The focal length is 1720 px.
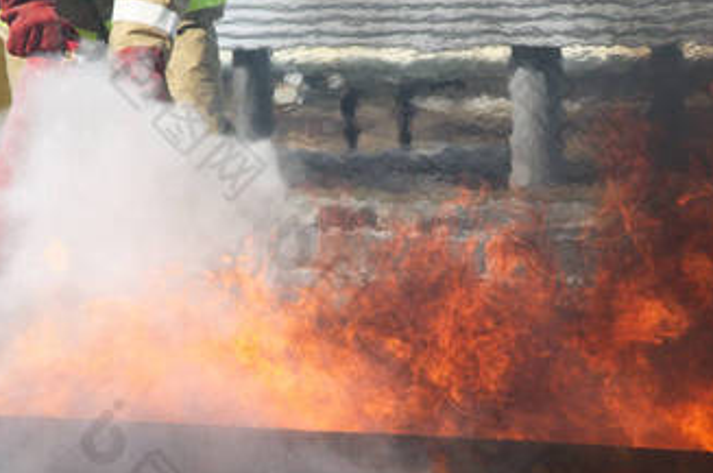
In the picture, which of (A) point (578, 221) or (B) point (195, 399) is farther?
(A) point (578, 221)

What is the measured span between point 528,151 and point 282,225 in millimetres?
11516

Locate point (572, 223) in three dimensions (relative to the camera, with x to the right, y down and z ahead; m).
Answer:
(1.74, -0.11, 13.95)

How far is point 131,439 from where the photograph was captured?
138 inches

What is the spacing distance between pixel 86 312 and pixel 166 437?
2.60 feet

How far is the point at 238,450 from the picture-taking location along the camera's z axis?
3424mm

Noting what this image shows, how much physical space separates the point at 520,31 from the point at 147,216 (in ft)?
42.5

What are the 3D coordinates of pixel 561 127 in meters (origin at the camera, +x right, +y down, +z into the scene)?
(2.05, -1.09, 17.31)

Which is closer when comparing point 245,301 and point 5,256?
point 245,301

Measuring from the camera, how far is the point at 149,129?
5.05m

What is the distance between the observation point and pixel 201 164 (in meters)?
5.10

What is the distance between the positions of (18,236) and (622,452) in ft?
7.80

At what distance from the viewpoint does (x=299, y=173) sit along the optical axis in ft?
63.9

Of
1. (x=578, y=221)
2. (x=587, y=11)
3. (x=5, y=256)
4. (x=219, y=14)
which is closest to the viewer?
(x=5, y=256)

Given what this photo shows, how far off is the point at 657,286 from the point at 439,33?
14.3 m

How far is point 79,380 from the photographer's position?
3831 mm

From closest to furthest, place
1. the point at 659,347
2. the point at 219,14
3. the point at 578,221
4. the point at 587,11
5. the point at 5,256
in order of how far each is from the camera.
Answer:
the point at 659,347 → the point at 5,256 → the point at 219,14 → the point at 578,221 → the point at 587,11

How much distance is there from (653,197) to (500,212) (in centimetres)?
1217

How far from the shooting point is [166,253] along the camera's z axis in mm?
4607

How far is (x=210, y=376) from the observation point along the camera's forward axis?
3793 millimetres

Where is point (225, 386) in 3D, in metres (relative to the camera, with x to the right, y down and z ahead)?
(-0.29, 0.33, 3.76)

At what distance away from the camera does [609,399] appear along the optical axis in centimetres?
349

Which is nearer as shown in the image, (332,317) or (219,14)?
(332,317)
